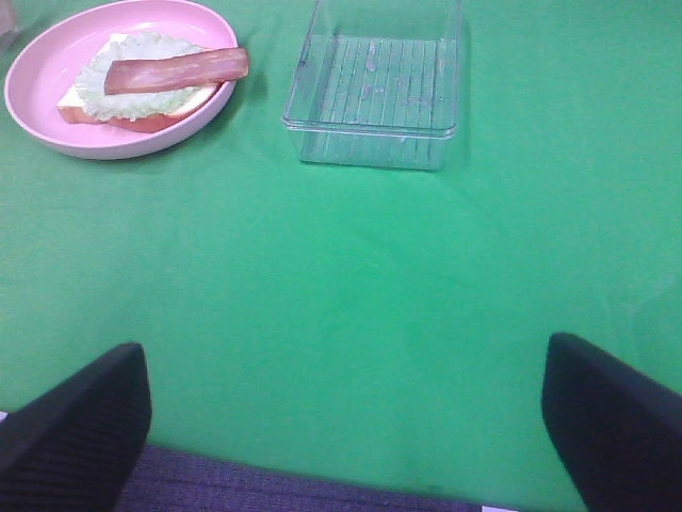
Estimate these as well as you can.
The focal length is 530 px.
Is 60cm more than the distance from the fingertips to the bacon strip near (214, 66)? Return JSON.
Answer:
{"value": true}
